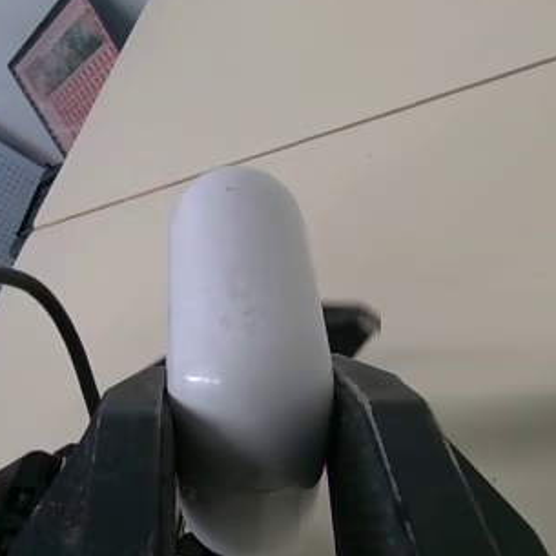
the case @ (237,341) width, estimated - 20 mm
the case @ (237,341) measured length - 54 mm
